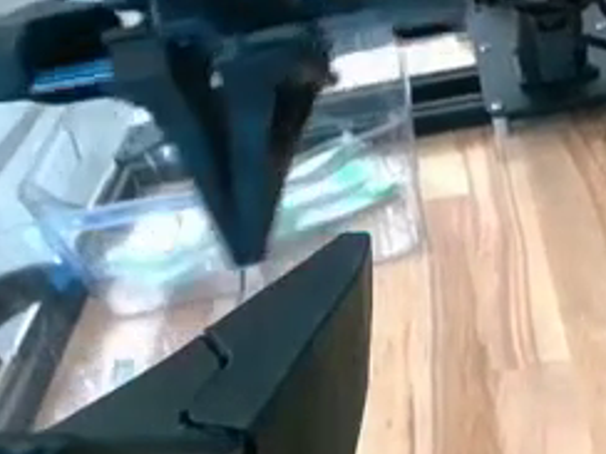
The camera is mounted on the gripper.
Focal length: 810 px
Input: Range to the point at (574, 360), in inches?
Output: 17.0 inches
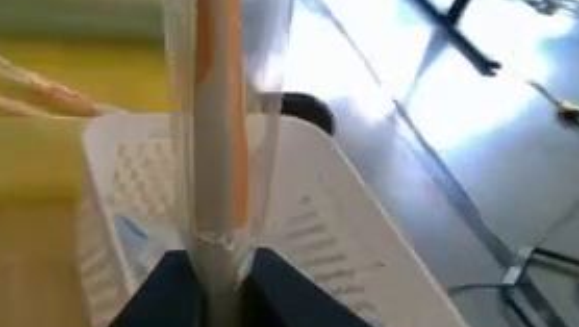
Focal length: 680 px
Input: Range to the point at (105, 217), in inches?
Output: 11.2 inches
